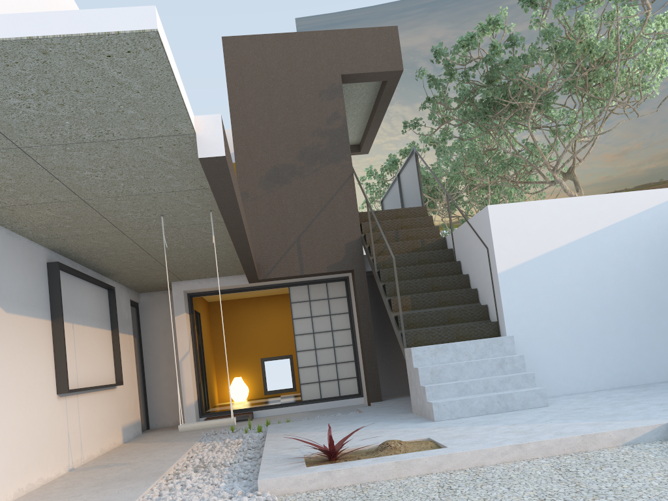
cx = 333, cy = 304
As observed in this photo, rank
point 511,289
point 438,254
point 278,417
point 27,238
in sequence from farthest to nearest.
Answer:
point 278,417 > point 438,254 > point 511,289 > point 27,238

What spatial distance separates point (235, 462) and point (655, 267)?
17.2ft

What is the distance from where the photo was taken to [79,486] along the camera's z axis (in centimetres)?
466

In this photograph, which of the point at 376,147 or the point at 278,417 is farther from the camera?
the point at 376,147

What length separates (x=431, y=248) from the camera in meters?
8.23

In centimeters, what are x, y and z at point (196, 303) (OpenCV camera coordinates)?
(-237, -3, 988)

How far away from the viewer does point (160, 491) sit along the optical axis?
4293 millimetres

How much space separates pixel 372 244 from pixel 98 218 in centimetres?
391

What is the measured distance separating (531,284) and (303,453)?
347 cm

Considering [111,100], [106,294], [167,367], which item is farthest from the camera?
[167,367]

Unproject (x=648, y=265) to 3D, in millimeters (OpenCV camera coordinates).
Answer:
(3676, -464, 6727)

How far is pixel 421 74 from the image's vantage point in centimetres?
926

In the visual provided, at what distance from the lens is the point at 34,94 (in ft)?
8.85

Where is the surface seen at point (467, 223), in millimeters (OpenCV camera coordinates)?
(1702, -1040, 7347)

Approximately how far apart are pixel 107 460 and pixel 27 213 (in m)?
2.84

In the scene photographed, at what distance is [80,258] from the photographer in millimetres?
6290

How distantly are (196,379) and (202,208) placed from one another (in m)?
4.52

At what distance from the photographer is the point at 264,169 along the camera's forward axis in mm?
8602

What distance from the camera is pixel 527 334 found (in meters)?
6.51

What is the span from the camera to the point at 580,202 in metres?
6.73

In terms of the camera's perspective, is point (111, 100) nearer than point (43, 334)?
Yes

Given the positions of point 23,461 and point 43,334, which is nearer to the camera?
point 23,461

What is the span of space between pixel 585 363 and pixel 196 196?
4.68 meters
